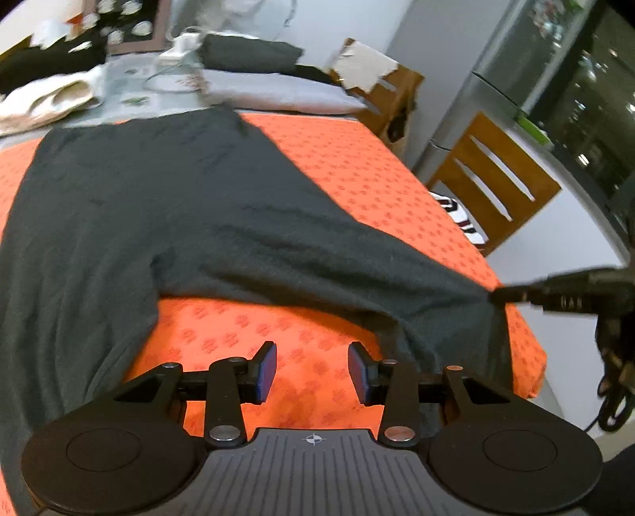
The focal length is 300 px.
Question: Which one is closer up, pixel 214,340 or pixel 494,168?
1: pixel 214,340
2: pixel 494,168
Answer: 1

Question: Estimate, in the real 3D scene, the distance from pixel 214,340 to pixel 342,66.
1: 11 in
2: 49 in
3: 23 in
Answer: 2

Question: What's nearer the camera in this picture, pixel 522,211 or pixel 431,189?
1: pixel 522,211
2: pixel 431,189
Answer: 1

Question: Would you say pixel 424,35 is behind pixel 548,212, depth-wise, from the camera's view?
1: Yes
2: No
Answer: 2

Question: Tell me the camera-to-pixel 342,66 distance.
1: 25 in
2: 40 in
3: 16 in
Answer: 2

